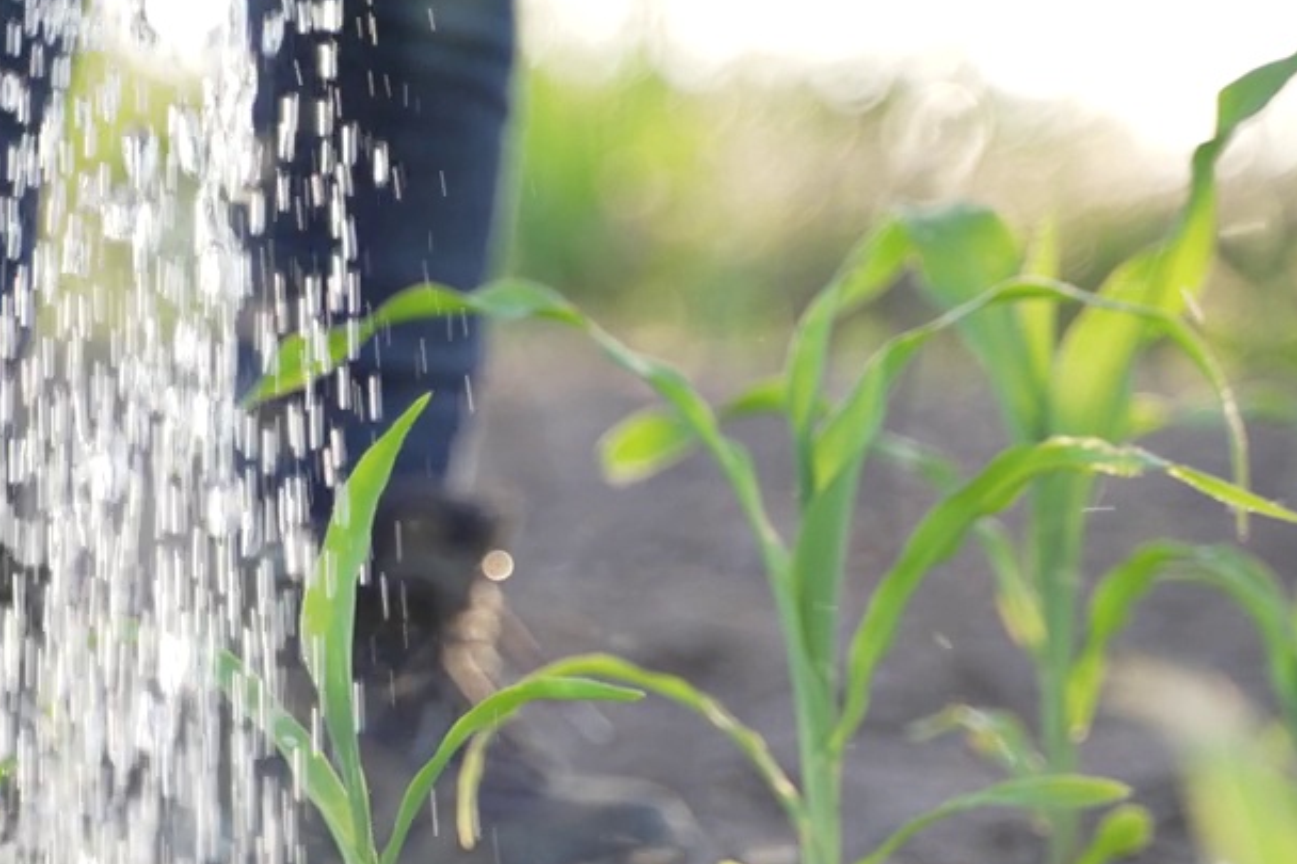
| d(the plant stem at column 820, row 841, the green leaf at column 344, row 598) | 0.9 feet |
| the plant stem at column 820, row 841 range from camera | 4.9 feet |
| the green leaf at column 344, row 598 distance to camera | 4.4 feet |
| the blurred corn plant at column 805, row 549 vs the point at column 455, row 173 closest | The blurred corn plant at column 805, row 549 |
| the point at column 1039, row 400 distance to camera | 5.1 feet |
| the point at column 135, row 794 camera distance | 4.9 feet |
